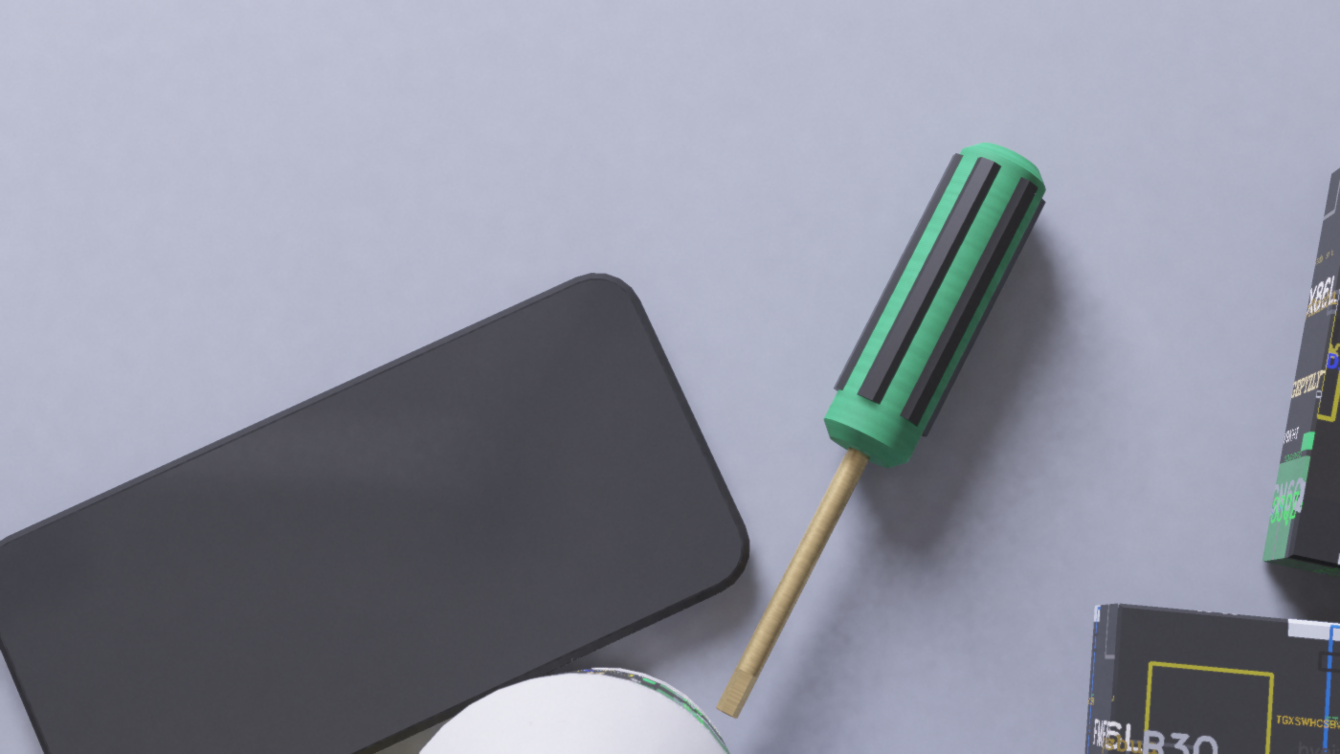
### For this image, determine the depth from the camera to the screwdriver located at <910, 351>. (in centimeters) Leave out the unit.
47.1

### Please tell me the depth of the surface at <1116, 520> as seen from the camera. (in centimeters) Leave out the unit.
48.8

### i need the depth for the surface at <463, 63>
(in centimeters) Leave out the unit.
50.2

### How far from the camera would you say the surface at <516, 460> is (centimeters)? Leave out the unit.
48.2

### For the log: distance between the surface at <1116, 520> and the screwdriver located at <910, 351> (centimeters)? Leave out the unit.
6.3

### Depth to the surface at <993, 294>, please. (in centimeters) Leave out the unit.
48.1

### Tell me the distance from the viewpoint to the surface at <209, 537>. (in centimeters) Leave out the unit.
48.1

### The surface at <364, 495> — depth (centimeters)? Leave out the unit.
48.2

